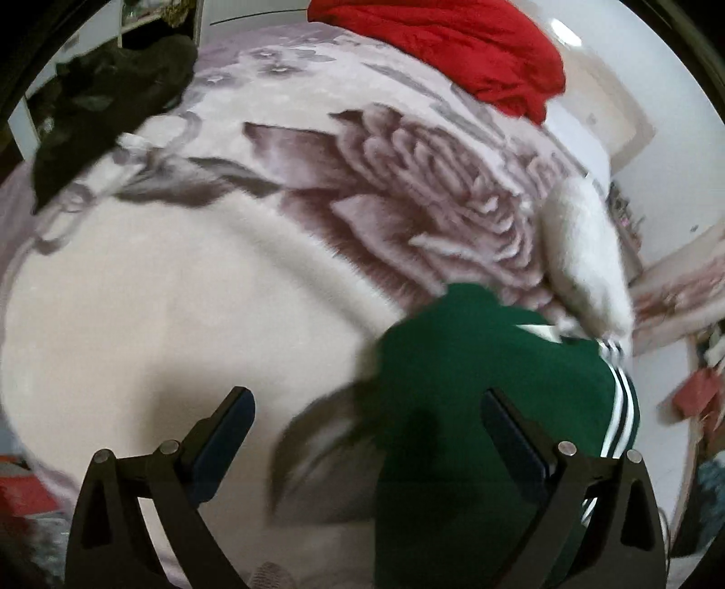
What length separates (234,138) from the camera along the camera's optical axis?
0.29m

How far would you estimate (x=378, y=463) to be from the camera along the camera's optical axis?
230 mm

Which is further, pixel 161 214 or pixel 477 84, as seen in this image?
pixel 477 84

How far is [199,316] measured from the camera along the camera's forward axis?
0.711 ft

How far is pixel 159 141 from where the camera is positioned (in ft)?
0.86

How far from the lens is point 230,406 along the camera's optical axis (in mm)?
92

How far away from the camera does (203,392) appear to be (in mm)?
200

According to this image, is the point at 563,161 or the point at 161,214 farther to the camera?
the point at 563,161

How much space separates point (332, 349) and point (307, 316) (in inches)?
1.46

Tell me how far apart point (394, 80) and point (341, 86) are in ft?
0.56

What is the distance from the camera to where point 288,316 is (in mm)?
243

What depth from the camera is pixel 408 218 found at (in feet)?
1.09

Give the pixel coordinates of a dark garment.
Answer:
(104,100)

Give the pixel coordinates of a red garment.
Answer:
(453, 50)

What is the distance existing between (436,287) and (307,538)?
0.967ft

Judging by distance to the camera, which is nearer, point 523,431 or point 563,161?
point 523,431

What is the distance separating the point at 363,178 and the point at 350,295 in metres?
0.17

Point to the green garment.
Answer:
[476, 408]

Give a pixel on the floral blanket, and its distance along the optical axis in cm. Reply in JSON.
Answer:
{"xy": [227, 281], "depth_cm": 23.3}

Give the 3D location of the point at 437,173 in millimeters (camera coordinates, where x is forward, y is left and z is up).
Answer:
(391, -117, 207)

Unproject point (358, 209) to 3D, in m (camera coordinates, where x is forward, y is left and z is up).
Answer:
(0.309, 0.004, 0.112)
